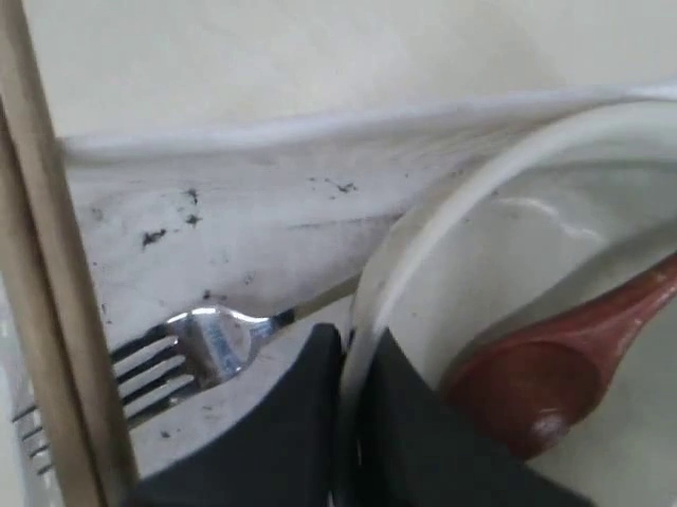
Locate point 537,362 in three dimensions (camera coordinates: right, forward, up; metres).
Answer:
(0.053, 0.138, -0.034)

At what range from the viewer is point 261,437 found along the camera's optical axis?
7.0cm

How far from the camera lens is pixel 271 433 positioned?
0.072 m

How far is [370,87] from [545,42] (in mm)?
67

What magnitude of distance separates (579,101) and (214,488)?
0.188 m

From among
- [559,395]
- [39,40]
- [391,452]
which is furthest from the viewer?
[39,40]

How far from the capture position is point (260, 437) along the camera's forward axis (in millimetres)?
70

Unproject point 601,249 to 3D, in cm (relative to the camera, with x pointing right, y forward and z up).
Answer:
(7.8, 15.5, -0.5)

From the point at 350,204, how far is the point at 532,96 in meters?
0.077

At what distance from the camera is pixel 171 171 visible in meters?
0.182

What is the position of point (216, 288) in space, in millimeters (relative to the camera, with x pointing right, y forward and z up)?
(-43, 187, -20)

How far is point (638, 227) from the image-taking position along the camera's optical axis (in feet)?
0.492

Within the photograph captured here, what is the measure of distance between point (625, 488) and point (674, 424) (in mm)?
23

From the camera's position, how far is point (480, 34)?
0.190 m

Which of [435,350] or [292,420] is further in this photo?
[435,350]

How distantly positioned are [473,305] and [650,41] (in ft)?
0.421

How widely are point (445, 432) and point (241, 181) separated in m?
0.130

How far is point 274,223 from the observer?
0.187 meters

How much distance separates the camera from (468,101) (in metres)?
0.190

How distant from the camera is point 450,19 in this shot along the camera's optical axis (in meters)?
0.189

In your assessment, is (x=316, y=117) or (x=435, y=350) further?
(x=316, y=117)

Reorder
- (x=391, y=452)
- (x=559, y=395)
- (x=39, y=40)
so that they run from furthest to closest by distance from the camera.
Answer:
(x=39, y=40), (x=559, y=395), (x=391, y=452)

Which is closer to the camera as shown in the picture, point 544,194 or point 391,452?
point 391,452
